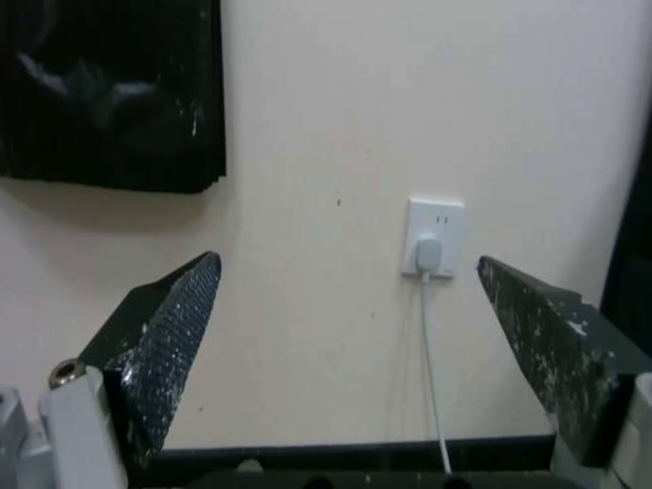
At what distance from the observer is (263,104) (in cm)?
42.2

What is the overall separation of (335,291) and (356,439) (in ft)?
0.760

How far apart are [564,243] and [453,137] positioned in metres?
0.231

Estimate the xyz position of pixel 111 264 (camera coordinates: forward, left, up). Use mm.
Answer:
(470, 305, -20)

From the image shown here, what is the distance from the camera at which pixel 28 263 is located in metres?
0.461

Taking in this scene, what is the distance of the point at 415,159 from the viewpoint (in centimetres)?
45.5

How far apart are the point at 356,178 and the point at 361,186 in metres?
0.011

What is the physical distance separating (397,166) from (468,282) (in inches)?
7.28

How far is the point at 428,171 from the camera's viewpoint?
461mm

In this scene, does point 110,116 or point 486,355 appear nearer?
point 110,116

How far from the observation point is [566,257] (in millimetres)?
513

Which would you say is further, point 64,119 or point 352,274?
point 352,274

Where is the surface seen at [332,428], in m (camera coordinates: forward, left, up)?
(0.581, -0.014, -0.242)

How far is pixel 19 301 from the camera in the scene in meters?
0.476

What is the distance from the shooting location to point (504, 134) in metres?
0.455

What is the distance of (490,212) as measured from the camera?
0.483 meters

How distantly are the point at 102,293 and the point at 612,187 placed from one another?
0.768 meters

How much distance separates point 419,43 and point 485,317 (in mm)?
336

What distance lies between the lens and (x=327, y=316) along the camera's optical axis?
51.6 centimetres

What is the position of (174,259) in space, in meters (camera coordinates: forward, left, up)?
(0.475, 0.216, -0.015)
